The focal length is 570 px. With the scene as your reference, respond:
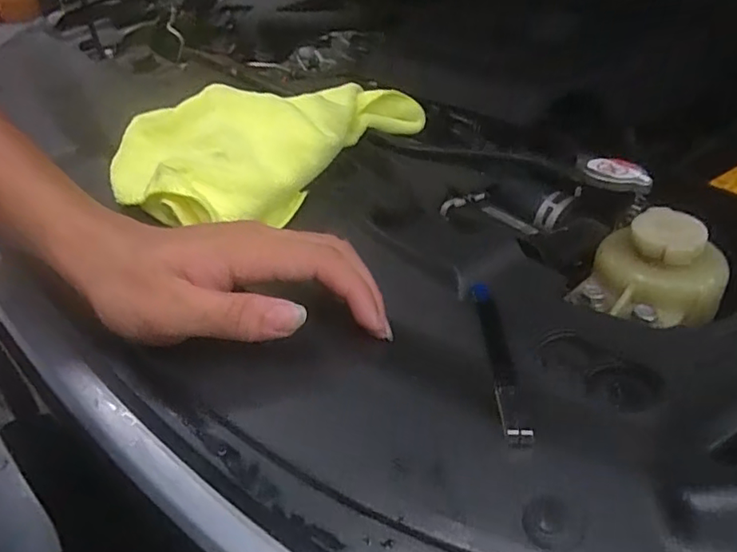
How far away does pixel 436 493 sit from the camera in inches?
8.26

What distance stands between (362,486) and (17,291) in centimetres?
27.1

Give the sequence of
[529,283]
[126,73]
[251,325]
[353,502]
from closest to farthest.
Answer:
1. [353,502]
2. [251,325]
3. [529,283]
4. [126,73]

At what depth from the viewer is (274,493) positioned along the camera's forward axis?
22.8cm

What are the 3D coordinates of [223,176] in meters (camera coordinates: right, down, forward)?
(-0.105, -0.071, 0.420)

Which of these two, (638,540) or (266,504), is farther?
(266,504)

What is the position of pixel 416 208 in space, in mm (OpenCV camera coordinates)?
(35, -48, 416)

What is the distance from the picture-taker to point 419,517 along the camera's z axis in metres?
0.205

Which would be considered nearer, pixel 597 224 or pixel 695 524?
pixel 695 524

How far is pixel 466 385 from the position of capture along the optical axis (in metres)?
0.267

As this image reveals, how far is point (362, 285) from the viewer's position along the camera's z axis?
0.950ft

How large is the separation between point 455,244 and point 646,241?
0.375ft

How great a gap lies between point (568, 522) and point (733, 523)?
1.96 inches

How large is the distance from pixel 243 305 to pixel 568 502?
0.161 meters

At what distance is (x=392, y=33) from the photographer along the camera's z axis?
30.20 inches

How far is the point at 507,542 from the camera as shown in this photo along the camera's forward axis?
0.629 ft

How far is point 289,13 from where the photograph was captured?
2.855ft

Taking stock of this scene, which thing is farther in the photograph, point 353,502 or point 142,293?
point 142,293

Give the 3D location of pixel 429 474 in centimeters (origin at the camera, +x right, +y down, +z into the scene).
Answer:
(2.3, 7.6, 21.6)

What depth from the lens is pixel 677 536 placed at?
7.02 inches

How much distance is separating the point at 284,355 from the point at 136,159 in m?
0.248

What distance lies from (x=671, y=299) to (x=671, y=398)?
0.090 m

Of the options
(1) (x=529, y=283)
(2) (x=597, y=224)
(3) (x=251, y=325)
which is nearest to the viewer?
(3) (x=251, y=325)
